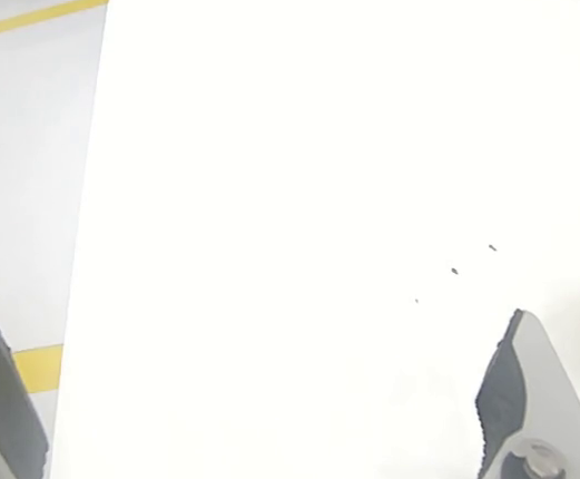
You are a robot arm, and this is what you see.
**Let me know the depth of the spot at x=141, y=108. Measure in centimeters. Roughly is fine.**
38 cm

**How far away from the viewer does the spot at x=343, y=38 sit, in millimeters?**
390 mm

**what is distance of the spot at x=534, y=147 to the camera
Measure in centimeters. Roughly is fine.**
30 cm

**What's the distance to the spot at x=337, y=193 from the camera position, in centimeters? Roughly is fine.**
31 cm

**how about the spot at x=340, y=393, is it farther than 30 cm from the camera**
nope

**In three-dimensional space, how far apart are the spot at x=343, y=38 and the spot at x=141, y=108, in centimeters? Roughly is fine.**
15 cm

